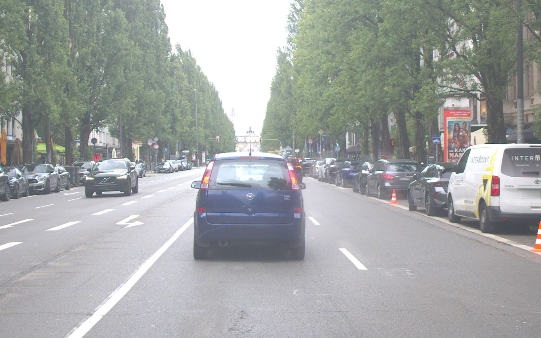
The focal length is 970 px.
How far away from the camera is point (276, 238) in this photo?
13.4 meters

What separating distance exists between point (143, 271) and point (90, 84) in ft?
222

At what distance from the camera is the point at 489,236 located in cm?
1910

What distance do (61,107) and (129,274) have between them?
56828 mm

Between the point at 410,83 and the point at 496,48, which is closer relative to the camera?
the point at 496,48

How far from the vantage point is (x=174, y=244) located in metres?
16.7

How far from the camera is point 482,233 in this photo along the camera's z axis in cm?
1991

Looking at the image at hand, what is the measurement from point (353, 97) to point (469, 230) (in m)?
54.3

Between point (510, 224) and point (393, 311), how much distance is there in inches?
423

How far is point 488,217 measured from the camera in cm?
2030

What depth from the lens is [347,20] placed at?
196ft

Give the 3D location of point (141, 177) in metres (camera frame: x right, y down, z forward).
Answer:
(-5.59, 0.54, 42.27)

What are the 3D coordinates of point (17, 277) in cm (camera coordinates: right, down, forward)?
(-316, 140, 1213)

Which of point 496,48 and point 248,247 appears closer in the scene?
point 248,247

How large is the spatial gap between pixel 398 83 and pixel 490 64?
16375 mm

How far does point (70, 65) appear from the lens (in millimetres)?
77695

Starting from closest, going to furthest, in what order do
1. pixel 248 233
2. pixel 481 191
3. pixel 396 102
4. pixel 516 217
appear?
pixel 248 233 → pixel 516 217 → pixel 481 191 → pixel 396 102

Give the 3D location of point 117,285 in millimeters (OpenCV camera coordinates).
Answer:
(-1791, 1408, 11411)

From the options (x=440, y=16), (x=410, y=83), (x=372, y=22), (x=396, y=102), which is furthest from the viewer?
(x=372, y=22)

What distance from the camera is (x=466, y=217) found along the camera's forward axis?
23.0 m

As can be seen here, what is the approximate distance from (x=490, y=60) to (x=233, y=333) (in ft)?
98.9

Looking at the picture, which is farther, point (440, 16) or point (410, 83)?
point (410, 83)

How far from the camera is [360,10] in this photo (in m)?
60.1
